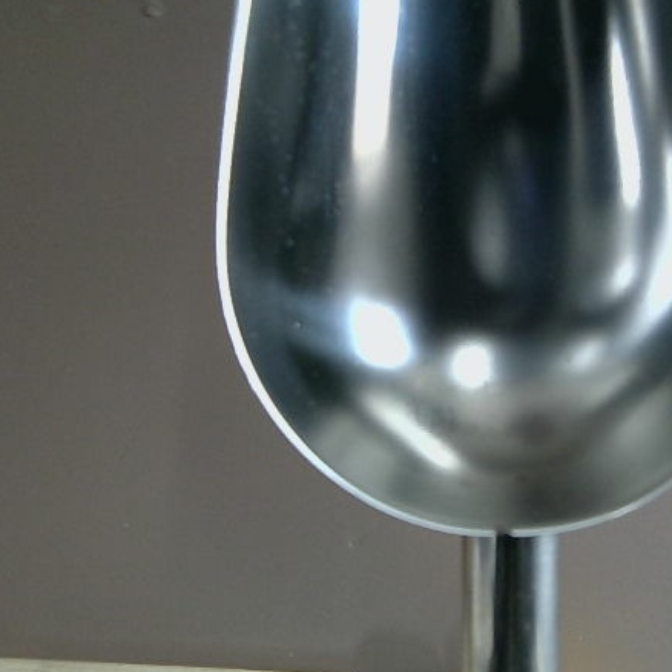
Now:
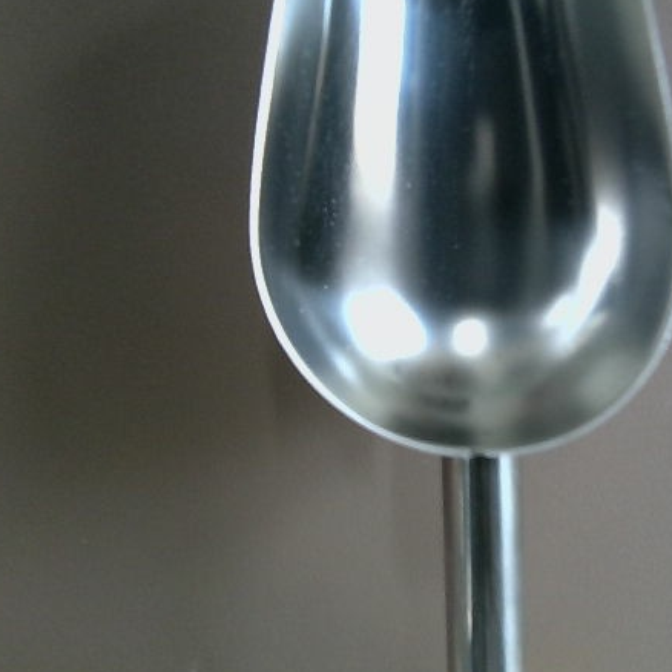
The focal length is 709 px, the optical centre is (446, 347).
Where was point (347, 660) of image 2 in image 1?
[452, 552]
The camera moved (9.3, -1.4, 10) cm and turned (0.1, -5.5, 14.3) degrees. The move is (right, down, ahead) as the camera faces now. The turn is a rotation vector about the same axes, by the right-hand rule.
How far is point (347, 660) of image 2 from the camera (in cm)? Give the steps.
Match in image 1: (452, 552)
Lens distortion: small
Without the rotation = (452, 552) rotated by (-0.1, 5.5, -14.3) degrees = (571, 539)
Shift in x = 571 - 347 = 224 px
Pixels from centre = 571 - 446 = 125 px
Depth = (focal length * move right - pixels from centre * move ahead) / shift = (709 * 9.3 - 125 * 10) / 224 = (6593.7 - 1250) / 224 = 5343.7 / 224 = 23.9 cm
